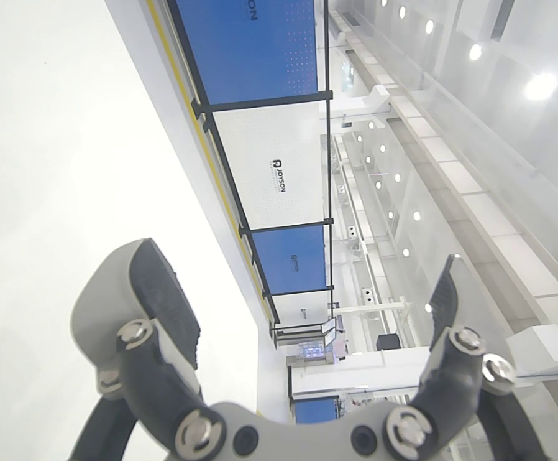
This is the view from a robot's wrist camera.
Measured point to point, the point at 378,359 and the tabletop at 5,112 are 5.4 meters apart.
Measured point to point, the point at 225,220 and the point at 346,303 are 4.9 meters apart.
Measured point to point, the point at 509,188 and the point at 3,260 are 6.6 meters apart.
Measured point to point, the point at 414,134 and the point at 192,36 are 5.6 meters apart.
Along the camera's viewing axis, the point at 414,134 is 6.2 meters out.
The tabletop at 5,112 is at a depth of 0.2 meters.
